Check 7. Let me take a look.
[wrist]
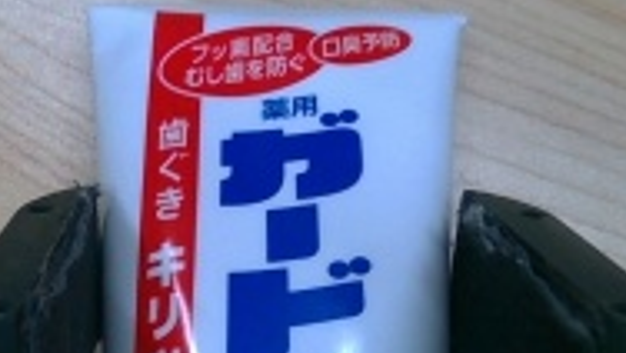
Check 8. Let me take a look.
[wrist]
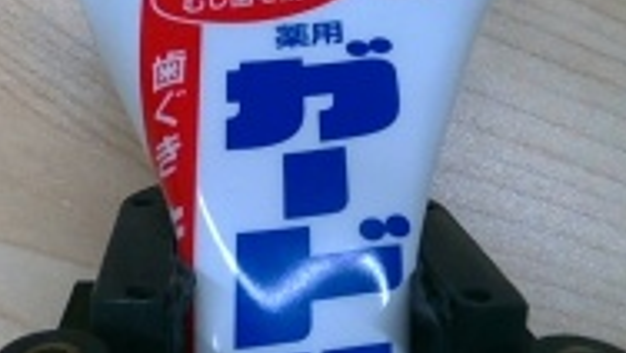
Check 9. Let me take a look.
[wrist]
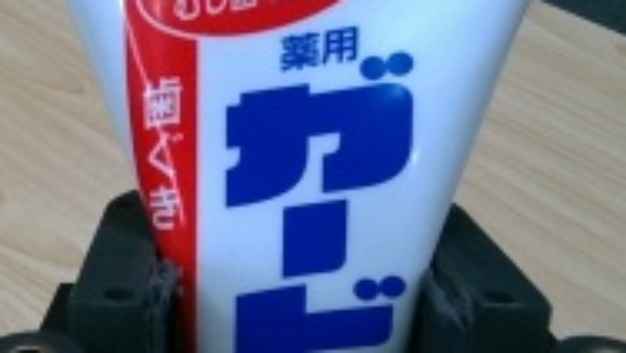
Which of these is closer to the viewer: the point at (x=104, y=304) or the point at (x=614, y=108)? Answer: The point at (x=104, y=304)
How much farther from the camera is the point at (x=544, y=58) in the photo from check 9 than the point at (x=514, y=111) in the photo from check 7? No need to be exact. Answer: 21 centimeters
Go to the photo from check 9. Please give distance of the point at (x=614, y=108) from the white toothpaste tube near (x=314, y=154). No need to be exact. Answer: Around 28 centimeters
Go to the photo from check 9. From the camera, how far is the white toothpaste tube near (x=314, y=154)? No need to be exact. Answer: Around 8 centimeters
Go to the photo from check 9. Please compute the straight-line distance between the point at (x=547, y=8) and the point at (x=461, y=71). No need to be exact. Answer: Around 31 centimeters
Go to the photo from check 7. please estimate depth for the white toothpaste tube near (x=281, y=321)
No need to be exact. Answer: Around 9 centimeters
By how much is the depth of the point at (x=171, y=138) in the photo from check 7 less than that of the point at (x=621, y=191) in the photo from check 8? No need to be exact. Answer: 3 centimeters
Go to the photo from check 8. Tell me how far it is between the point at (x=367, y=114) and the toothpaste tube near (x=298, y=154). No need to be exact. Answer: Around 1 centimeter
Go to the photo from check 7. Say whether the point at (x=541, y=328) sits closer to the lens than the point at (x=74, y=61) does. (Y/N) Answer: Y
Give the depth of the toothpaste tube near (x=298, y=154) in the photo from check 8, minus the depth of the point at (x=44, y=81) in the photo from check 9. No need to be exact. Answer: -24 centimeters
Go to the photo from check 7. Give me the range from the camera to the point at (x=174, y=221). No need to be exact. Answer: Around 9 centimeters
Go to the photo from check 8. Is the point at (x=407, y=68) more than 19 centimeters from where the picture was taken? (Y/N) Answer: N
